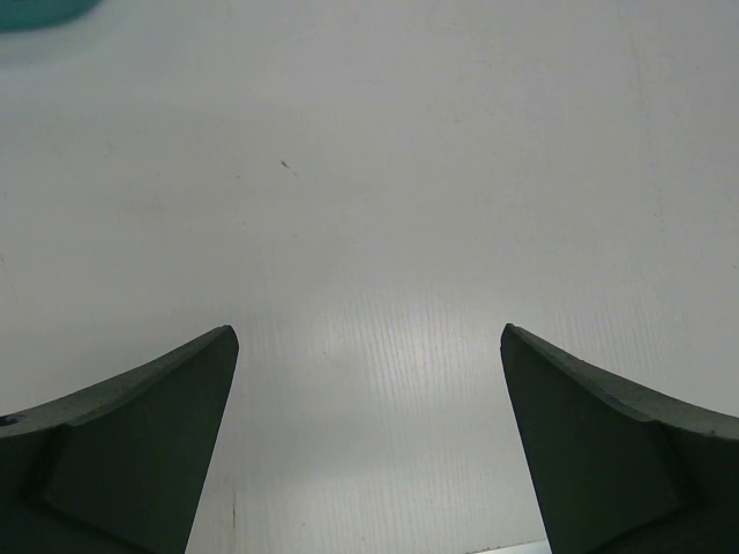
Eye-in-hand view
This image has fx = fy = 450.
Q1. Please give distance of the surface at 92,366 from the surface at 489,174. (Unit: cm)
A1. 29.5 cm

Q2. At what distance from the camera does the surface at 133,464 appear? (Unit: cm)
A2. 8.7 cm

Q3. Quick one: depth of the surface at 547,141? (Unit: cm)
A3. 35.0 cm

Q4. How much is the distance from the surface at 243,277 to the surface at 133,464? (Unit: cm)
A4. 21.6 cm

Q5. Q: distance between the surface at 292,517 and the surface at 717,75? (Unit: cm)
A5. 49.2 cm

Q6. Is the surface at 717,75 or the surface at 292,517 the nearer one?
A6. The surface at 292,517

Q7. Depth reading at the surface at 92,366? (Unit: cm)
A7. 27.3 cm

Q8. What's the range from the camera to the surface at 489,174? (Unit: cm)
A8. 33.6 cm

